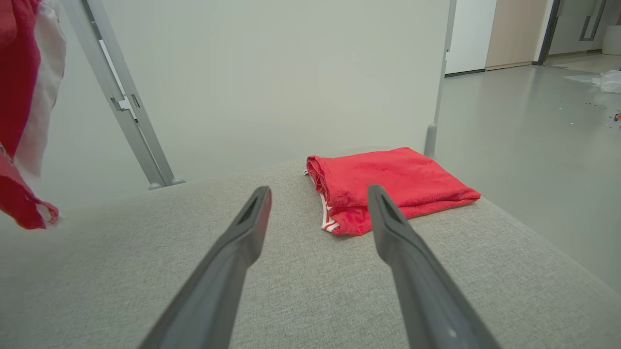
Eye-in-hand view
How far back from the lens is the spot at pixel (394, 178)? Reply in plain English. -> The distance from the camera to the spot at pixel (394, 178) is 341 millimeters.
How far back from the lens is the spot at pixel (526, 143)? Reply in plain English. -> The distance from the camera to the spot at pixel (526, 143) is 1450 millimeters.
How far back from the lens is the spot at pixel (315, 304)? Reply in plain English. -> The distance from the camera to the spot at pixel (315, 304) is 211 millimeters.
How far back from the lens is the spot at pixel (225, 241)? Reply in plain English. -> The distance from the camera to the spot at pixel (225, 241) is 79 millimeters.
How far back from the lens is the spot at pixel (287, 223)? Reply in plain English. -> The distance from the camera to the spot at pixel (287, 223) is 302 millimeters.
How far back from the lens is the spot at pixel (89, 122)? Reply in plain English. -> The distance from the camera to the spot at pixel (89, 122) is 619 millimeters.
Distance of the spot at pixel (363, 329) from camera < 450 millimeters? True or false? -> True.
